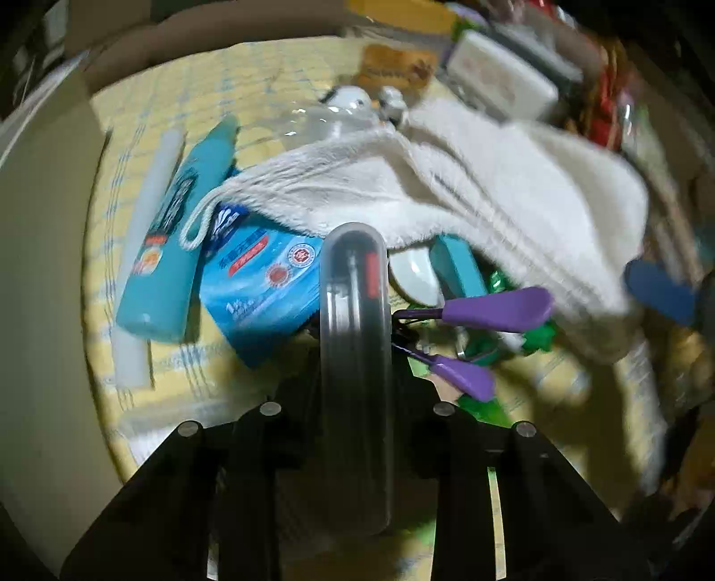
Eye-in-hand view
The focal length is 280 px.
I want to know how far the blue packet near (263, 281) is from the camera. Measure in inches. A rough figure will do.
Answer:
5 inches
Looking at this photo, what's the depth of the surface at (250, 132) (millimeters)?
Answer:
181 millimeters
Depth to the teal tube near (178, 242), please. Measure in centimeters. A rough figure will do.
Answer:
11 centimeters
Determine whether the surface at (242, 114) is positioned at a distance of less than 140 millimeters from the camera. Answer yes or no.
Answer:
no
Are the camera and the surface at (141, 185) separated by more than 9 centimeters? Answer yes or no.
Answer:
yes
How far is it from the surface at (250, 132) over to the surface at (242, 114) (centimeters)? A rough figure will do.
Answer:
3 centimeters
